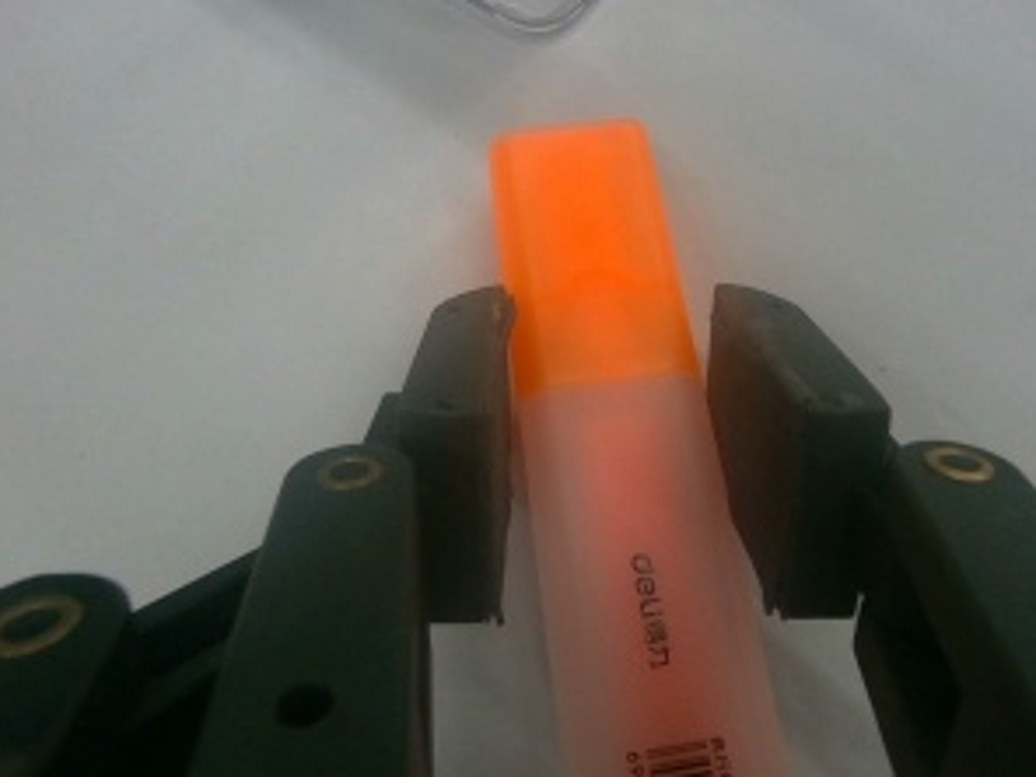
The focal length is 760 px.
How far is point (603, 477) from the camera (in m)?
0.09
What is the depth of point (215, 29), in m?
0.14
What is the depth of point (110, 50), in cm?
13.5
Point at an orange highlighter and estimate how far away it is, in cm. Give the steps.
Position in the image: (603, 358)
Edges: (525, 471), (712, 445)
Size in the image = √((712 - 525)² + (471 - 445)²) = 189 px
Real size ≈ 2.3 cm
Depth = focal length · real size / size in the image = 760 · 2.3 / 189 = 9.2 cm
